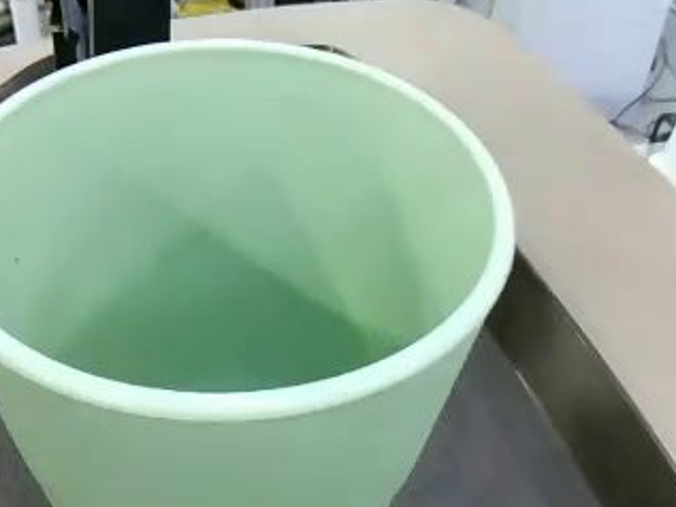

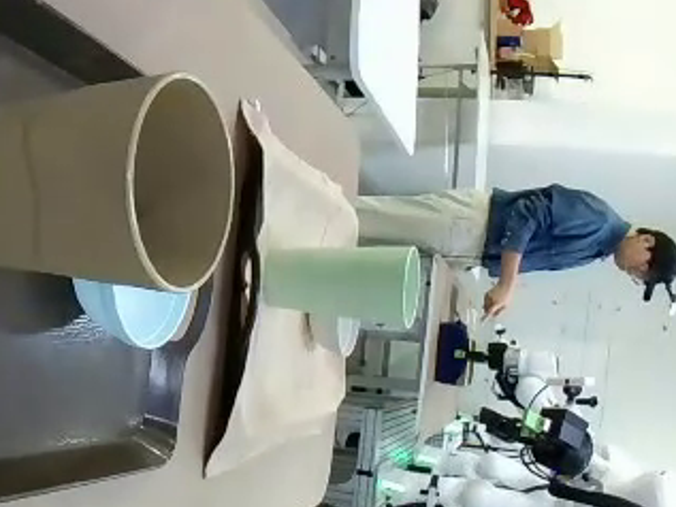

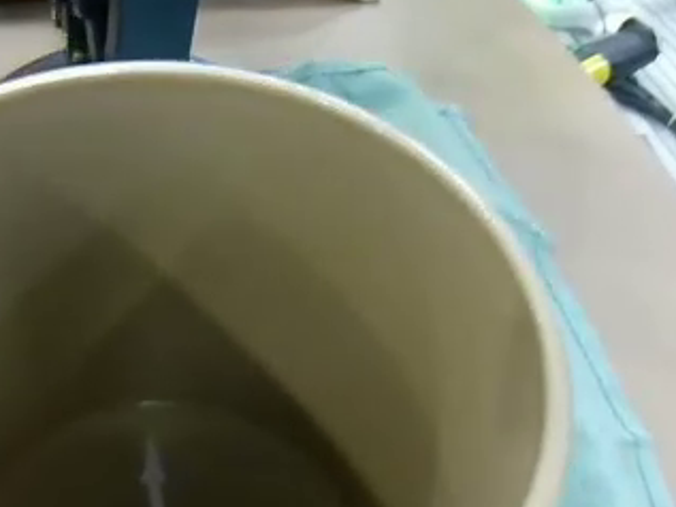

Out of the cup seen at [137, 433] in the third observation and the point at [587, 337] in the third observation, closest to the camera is the cup seen at [137, 433] in the third observation.
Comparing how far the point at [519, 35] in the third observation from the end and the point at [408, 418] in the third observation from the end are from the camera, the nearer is the point at [408, 418] in the third observation from the end.
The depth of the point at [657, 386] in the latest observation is 11.7 inches.
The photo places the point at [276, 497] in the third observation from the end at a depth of 3.9 inches.
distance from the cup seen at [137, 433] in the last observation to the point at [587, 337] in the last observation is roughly 8.2 inches
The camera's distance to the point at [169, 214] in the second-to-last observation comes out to 13.4 inches.
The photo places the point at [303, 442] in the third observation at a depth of 6.1 inches.
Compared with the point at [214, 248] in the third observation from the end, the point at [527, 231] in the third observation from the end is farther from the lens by 8.9 inches.
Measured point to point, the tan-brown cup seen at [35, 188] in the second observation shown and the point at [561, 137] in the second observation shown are 164.8 inches apart.
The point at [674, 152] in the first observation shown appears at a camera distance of 24.2 inches.
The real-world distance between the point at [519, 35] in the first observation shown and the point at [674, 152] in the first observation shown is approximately 59.4 inches.
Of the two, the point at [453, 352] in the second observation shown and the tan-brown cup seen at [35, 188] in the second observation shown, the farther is the point at [453, 352] in the second observation shown.
